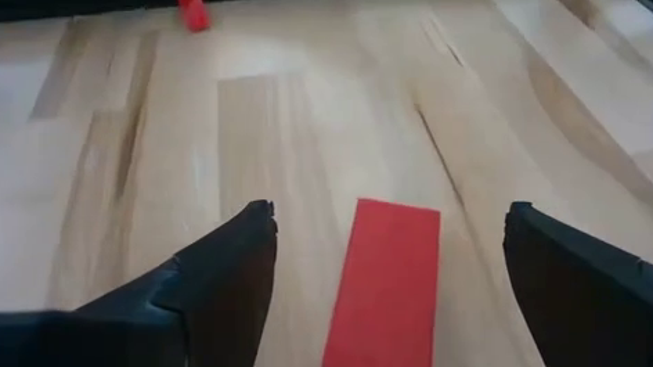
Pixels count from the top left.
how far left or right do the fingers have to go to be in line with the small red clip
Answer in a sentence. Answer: Seen from the wrist camera, the small red clip is offset from the fingertips by 102 mm left.
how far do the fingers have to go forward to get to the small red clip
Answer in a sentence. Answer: Measured along the approach axis, the fingertips are short of the small red clip by 175 mm.
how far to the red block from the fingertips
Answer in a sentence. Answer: Measured at the fingertips, my distance to the red block is 41 mm.
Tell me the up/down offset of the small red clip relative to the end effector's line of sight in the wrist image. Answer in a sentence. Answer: In the wrist camera image, the vertical offset of the small red clip from the gripper's pointing line is 37 mm up.
